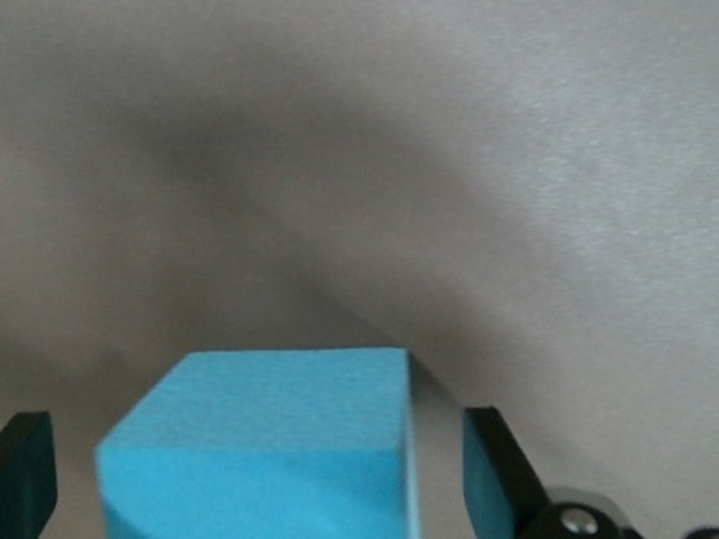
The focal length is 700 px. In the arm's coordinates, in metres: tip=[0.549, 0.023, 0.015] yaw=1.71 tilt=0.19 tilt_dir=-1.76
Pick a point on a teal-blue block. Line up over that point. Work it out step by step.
Teal-blue block: at (259, 471)
Where the gripper would land: (260, 421)
Gap right in the image ≈ 0.010 m
Gap up in the image ≈ 0.010 m (as if seen from straight overhead; perspective puts the point's pixel below the landing spot)
Image right, in the arm's axes = (cos(yaw), sin(yaw)) = (cos(1.71), sin(1.71)) = (-0.139, 0.990)
Image up, in the arm's axes = (-sin(yaw), cos(yaw)) = (-0.990, -0.139)
Move = gap right × image right + gap up × image up = 0.010 × (-0.139, 0.990) + 0.010 × (-0.990, -0.139) = (-0.011, 0.009) m
New position = tip + move = (0.549, 0.023) + (-0.011, 0.009) = (0.538, 0.032) m
Length of the move = √((-0.011)² + 0.009²) = 0.014 m
Lined up already (within 0.02 m)? 0.014 < 0.02, so yes
